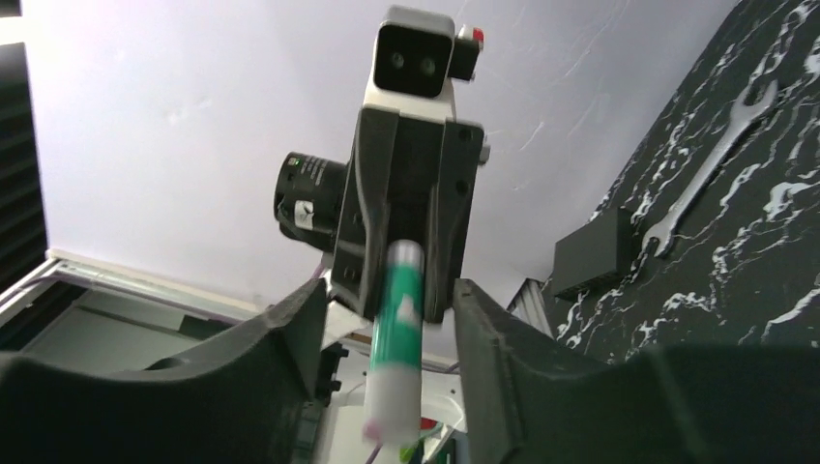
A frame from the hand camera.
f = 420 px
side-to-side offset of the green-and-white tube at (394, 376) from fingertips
0.002 m right
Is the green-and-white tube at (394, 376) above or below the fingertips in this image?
below
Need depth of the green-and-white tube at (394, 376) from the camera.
approx. 0.138 m
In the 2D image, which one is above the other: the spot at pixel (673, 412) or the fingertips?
the fingertips
